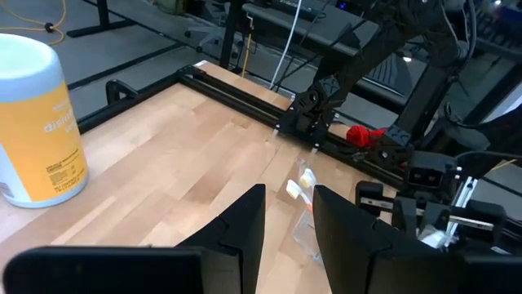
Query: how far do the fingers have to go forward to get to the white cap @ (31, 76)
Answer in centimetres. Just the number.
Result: 19.0
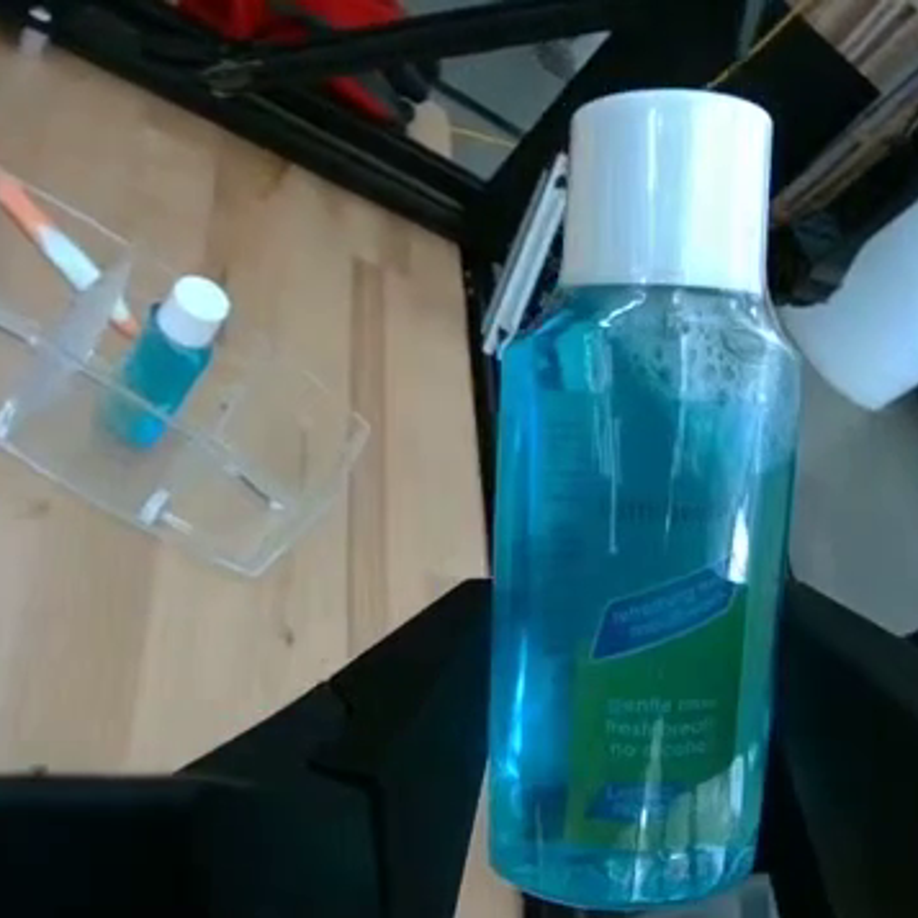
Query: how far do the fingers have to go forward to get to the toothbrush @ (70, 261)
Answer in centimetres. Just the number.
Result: 33.8
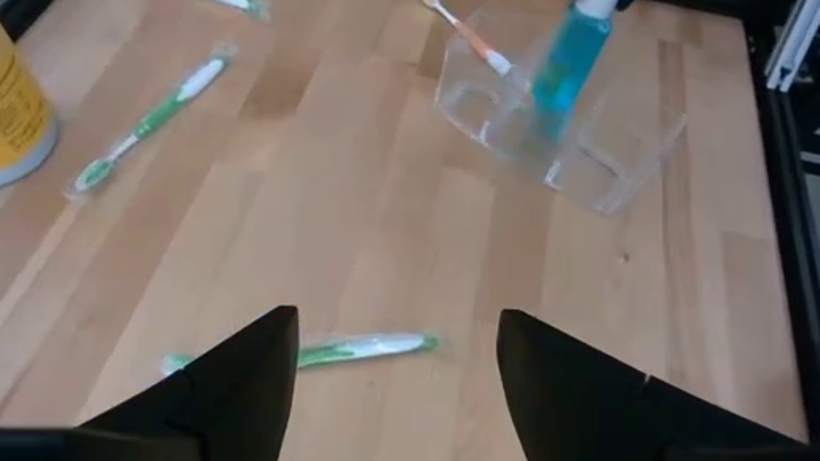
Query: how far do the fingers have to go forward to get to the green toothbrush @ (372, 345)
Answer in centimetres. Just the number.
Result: 21.4
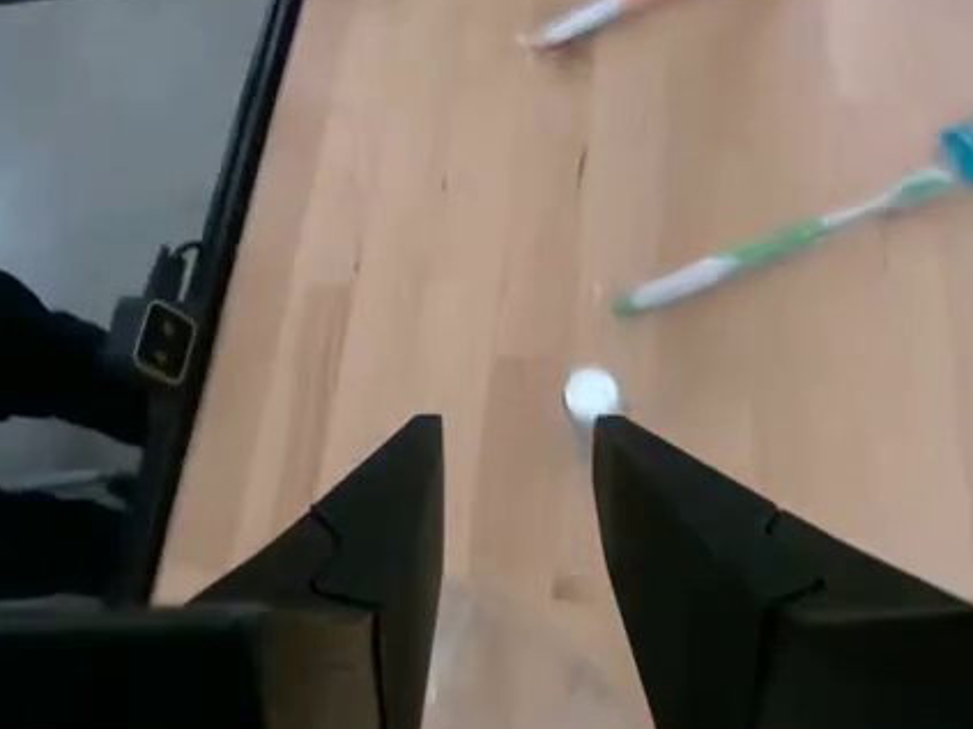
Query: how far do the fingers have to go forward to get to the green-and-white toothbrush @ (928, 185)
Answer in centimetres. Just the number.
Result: 29.4
